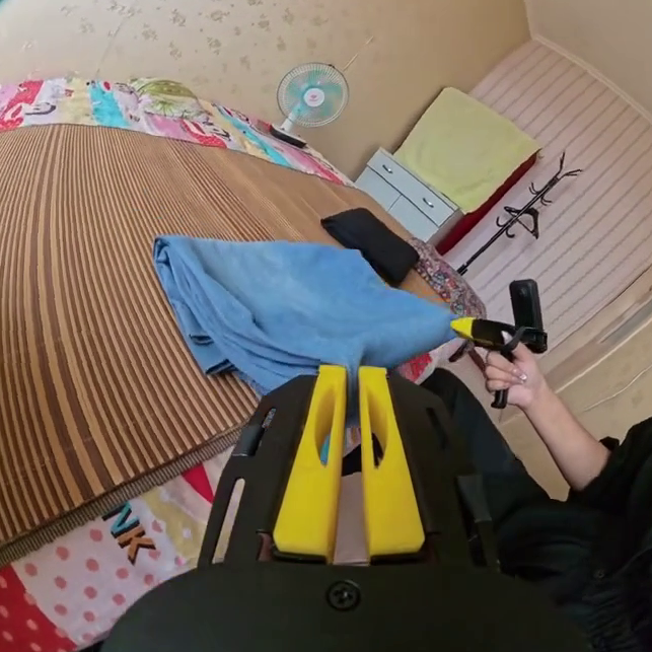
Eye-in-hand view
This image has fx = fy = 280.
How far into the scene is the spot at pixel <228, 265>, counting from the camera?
36.6 centimeters.
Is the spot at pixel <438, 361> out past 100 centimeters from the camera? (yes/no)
No.
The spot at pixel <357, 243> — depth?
74.5 centimeters.
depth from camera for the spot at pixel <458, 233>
223.0 centimeters.
